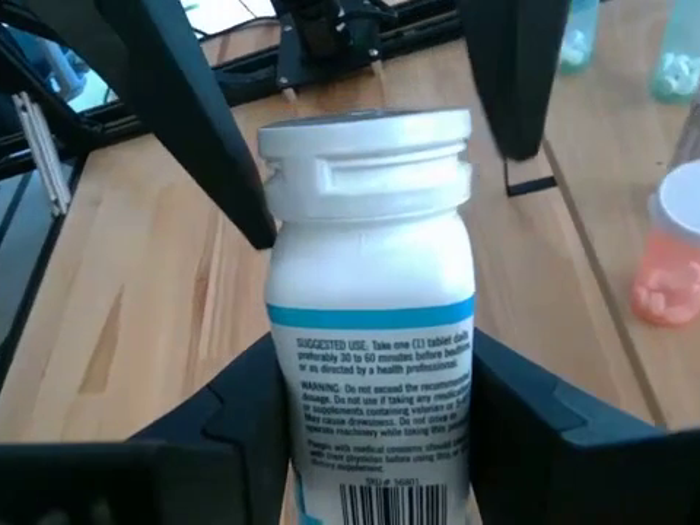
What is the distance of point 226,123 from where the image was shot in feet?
0.283

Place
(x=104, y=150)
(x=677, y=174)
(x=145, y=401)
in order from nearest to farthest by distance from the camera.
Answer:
1. (x=677, y=174)
2. (x=145, y=401)
3. (x=104, y=150)

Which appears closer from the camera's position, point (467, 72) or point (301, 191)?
point (301, 191)

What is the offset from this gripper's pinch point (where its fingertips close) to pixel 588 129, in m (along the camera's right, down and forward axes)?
(0.107, -0.082, 0.117)

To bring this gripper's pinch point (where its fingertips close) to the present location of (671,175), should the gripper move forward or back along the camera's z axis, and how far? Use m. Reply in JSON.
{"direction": "forward", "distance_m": 0.026}

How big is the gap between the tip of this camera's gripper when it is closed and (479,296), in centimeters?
26.5

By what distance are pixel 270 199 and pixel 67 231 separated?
0.576 m

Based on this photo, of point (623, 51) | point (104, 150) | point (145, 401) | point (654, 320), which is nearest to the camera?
point (654, 320)

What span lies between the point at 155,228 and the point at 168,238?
0.092ft

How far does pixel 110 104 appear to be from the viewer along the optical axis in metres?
0.639

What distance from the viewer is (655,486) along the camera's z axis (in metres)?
0.045

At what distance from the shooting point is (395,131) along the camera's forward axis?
7.0 cm

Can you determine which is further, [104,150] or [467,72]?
[104,150]

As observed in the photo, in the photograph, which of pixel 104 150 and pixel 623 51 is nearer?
pixel 623 51

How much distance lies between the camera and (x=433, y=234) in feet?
0.248

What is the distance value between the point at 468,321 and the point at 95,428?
420 millimetres

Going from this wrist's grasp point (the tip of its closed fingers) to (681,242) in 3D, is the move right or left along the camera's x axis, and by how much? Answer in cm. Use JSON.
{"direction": "right", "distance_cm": 8.6}

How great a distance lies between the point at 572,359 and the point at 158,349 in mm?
337

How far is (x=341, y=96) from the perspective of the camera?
1.725 ft

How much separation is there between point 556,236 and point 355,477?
329mm

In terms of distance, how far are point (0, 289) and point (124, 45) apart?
7.315 ft

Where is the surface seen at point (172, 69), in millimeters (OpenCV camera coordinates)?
(-29, -31, 74)

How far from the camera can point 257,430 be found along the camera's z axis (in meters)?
0.065

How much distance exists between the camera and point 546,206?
0.382 metres

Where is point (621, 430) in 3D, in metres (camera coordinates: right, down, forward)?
(0.035, 0.022, 0.062)

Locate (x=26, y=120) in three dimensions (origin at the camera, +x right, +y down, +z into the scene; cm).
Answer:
(-39.9, -17.6, 56.0)

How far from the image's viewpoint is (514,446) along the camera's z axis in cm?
7.0
